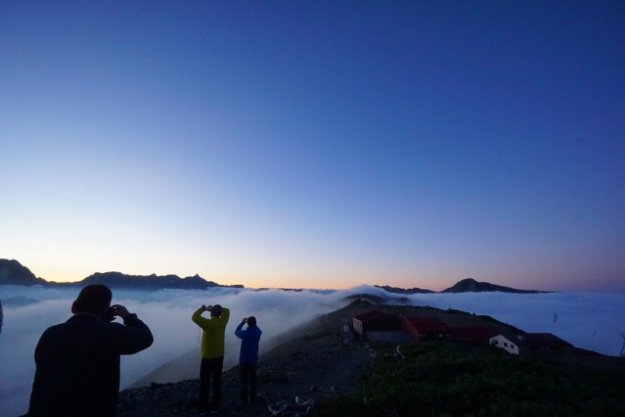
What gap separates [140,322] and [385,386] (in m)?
10.3

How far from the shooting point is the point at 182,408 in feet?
31.1

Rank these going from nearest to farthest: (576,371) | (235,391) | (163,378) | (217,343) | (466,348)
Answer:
(217,343), (235,391), (576,371), (466,348), (163,378)

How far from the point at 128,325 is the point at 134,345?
0.44 m

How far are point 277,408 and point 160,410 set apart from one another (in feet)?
12.2

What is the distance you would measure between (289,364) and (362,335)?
19011 mm

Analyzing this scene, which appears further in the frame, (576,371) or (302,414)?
(576,371)

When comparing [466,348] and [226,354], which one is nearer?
[466,348]

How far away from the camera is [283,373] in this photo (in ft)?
51.0

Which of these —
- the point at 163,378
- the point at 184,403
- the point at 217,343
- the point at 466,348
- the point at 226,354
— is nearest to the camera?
the point at 217,343

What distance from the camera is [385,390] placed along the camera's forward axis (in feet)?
34.4

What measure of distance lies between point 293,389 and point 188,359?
4453 cm

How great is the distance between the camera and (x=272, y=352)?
40.8 metres

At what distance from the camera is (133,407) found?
10289 mm

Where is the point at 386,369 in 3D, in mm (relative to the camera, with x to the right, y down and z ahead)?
(3602, 7885, 15617)

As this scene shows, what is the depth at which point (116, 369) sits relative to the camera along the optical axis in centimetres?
320

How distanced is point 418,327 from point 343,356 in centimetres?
1271

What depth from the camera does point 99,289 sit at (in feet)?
10.8

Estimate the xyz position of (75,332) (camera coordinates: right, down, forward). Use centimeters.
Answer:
(-217, 113, 292)

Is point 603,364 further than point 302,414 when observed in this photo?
Yes

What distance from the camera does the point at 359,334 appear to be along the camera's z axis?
38688 mm

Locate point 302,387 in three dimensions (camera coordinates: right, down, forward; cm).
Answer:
(-42, 749, 1333)

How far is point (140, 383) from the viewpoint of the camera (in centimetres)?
3547
